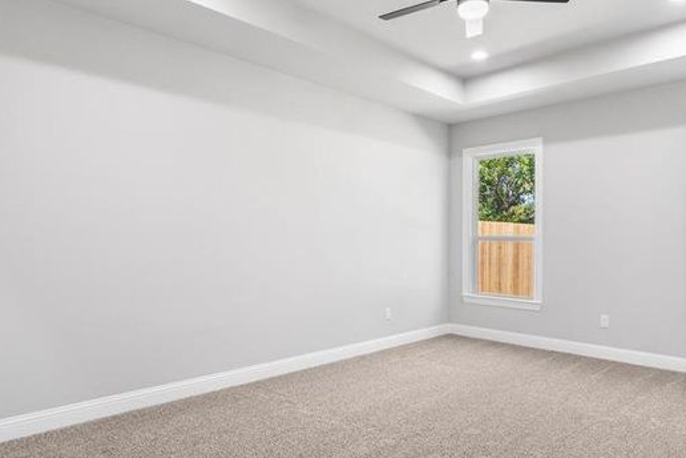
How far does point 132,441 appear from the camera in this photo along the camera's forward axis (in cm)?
297

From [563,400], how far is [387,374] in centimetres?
137

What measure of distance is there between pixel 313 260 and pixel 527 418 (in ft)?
7.21

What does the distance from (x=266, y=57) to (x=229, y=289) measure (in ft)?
5.75

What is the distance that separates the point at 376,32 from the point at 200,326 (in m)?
2.60

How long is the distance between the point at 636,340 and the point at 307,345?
9.38 feet

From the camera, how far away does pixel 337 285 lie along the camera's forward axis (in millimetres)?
4766

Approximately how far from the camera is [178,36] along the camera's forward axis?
3761 mm

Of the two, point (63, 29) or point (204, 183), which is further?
point (204, 183)

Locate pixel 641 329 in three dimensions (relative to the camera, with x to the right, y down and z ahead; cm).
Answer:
(261, 88, 433)

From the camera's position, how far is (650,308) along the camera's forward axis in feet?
14.1

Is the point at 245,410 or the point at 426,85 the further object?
the point at 426,85

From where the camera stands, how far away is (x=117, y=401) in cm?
344

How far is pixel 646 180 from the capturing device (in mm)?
4344

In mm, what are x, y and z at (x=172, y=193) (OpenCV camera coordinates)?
(-1135, -235, 3738)

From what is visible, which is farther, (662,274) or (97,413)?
(662,274)

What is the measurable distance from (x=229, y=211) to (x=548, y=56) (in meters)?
3.02

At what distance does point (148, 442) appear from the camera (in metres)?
2.94

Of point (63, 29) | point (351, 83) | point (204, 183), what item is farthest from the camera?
point (351, 83)

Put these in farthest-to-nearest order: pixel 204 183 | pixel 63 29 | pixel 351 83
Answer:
pixel 351 83 > pixel 204 183 > pixel 63 29

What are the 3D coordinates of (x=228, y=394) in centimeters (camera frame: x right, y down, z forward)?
(-78, 116, 379)

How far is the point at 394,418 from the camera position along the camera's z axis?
319 cm

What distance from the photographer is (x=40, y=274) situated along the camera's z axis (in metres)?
3.20
